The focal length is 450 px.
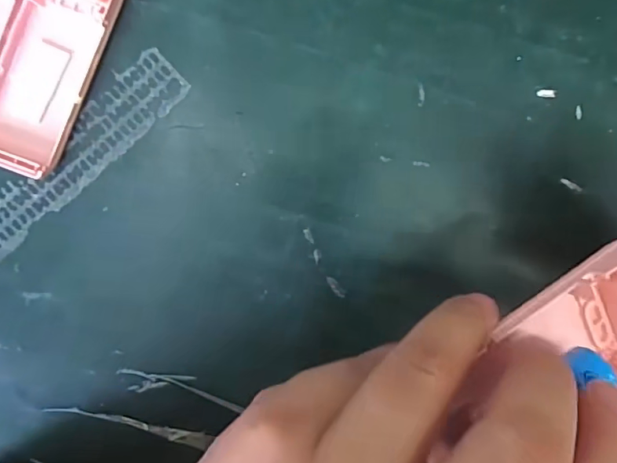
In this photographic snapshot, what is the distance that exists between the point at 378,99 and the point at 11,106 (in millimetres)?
170

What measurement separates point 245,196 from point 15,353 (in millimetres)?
125

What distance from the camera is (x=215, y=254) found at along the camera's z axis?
218mm

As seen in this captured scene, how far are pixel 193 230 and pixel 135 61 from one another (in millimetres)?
84

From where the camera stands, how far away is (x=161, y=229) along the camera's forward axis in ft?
0.702

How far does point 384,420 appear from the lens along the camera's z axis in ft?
0.336

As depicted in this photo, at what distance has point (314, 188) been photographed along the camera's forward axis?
211mm

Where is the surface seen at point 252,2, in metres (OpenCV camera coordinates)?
(-0.026, -0.108, 0.202)

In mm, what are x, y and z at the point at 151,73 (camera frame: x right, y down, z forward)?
(-73, -75, 205)

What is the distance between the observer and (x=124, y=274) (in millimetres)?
215

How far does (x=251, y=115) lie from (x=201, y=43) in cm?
4.1

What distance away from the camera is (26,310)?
21.0 centimetres

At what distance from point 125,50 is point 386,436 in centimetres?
19.4

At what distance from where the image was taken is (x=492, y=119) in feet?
0.691

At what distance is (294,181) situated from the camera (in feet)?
0.693

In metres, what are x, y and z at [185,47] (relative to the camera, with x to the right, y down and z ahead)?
(-0.058, -0.086, 0.203)

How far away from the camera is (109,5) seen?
0.632ft

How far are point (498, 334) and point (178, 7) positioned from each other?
0.618 ft
